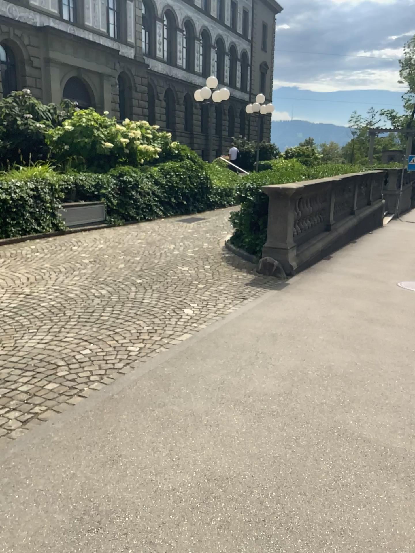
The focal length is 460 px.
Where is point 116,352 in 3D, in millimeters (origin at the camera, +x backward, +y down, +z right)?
(-3740, 663, -730)

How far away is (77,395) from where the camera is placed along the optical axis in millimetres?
3014

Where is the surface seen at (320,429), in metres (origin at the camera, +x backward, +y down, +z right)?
(-2.69, 0.93, 0.66)

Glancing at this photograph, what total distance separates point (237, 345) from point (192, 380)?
0.81 m

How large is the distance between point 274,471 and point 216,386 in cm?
96

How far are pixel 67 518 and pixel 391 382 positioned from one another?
8.19ft

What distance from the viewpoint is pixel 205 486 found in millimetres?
2154

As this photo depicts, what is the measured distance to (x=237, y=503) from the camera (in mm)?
2057

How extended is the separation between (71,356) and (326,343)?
7.23 ft

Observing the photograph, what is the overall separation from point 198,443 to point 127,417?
0.49m

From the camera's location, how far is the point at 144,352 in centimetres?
377

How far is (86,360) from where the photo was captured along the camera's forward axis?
356 centimetres

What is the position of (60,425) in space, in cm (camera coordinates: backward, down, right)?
(-260, 88, -83)

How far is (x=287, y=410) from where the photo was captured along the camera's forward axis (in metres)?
2.91

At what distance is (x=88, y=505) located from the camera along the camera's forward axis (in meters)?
2.00

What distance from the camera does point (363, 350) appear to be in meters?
4.05

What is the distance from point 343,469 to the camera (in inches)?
92.2

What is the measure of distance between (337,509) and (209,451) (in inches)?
27.0
